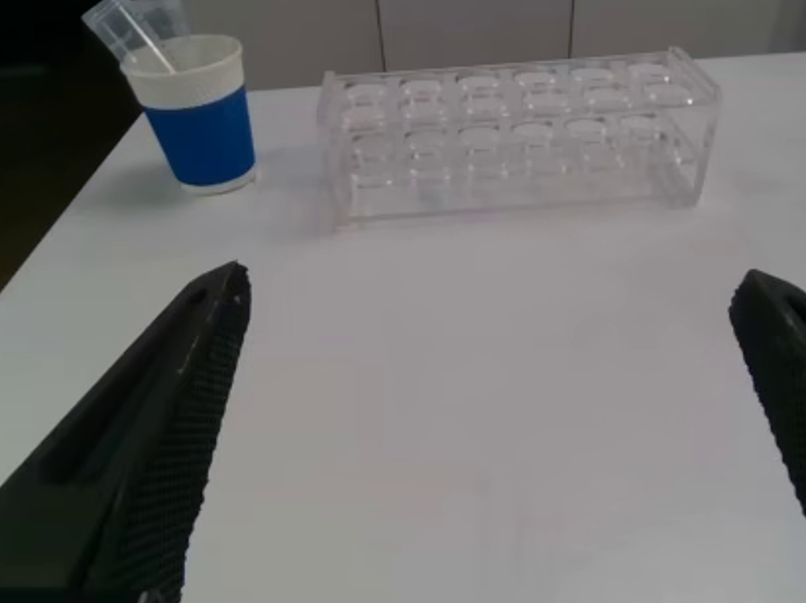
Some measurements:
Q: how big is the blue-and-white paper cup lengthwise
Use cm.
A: Around 10.5 cm, longest side.
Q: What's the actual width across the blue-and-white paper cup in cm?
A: I'd estimate 6.2 cm.
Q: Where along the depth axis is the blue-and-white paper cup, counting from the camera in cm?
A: I'd say 40.4 cm.
